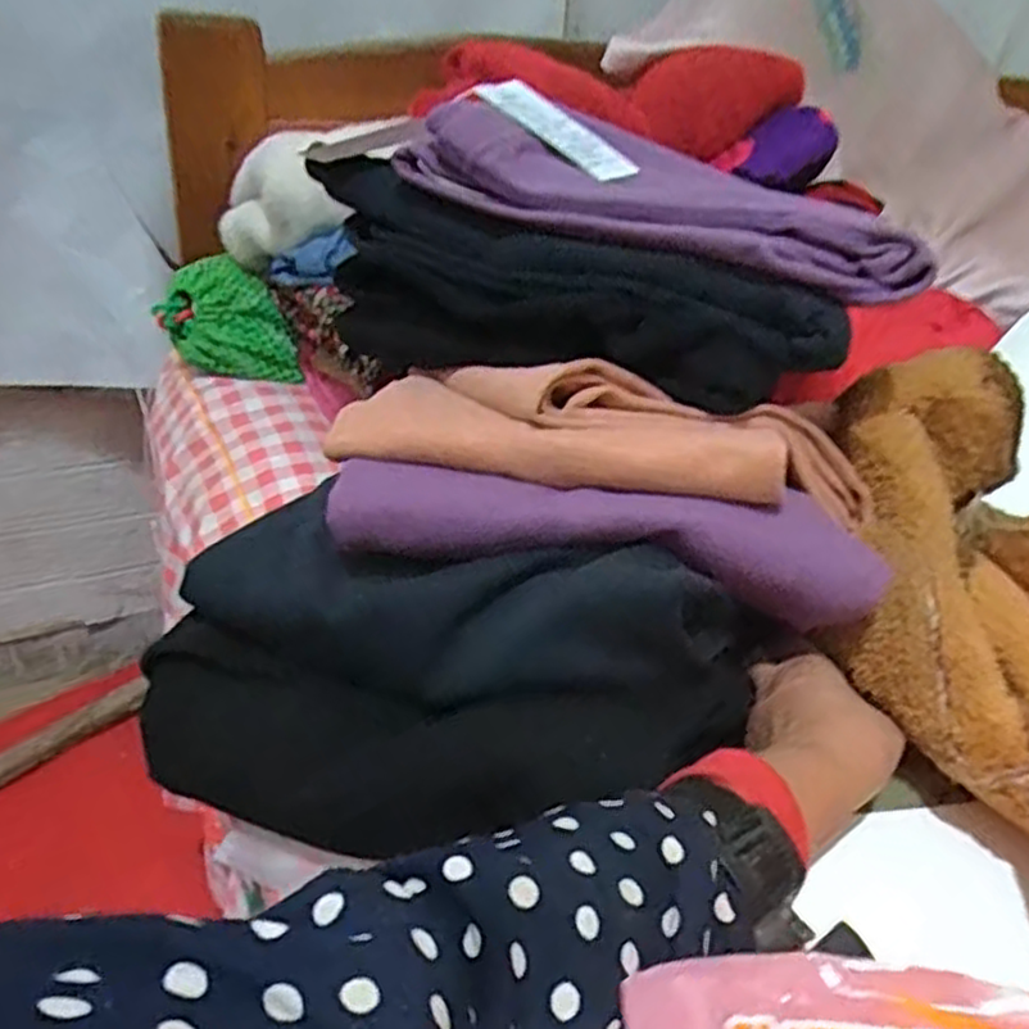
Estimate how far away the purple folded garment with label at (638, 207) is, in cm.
51.1
